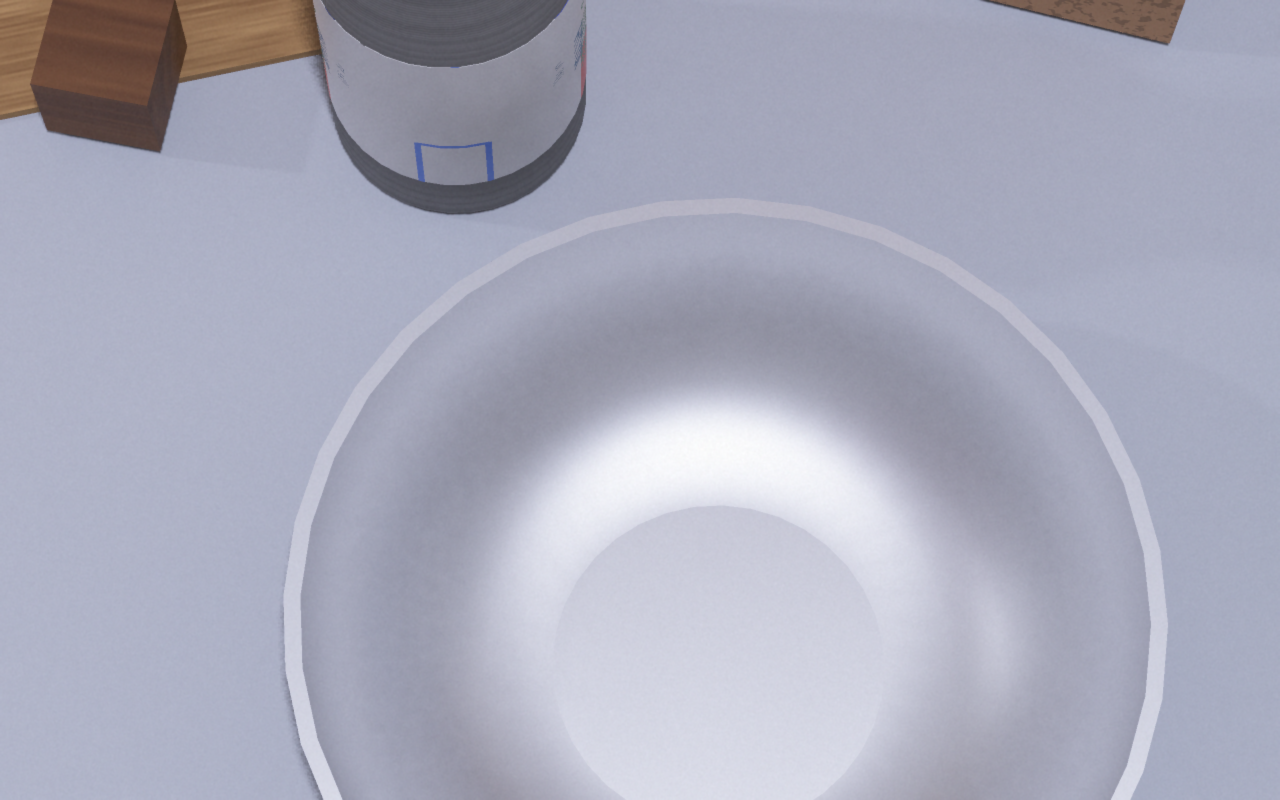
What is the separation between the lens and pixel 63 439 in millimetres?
709

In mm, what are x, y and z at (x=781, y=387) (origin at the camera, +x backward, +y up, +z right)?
(-703, 2, 27)

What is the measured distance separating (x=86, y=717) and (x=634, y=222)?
0.14 m

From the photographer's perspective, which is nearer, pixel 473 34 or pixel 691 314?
pixel 473 34

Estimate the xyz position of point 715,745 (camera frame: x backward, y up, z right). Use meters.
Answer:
(-0.687, -0.064, 0.014)

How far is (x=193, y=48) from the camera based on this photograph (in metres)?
0.73

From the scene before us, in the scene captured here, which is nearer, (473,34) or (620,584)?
(473,34)

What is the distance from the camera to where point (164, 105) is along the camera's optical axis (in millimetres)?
720

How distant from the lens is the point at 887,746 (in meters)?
0.69

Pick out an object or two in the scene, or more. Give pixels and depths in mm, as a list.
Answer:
- block (110, 69): 705 mm

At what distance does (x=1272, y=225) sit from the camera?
72.6cm

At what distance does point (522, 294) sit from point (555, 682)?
7.3 centimetres

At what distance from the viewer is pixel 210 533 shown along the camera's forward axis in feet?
2.31

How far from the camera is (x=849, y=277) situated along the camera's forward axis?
0.69 metres

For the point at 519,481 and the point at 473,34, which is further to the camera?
the point at 519,481

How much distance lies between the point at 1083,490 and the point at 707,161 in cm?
10.6

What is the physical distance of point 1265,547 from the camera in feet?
2.31

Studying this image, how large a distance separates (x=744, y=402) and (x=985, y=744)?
0.262 ft
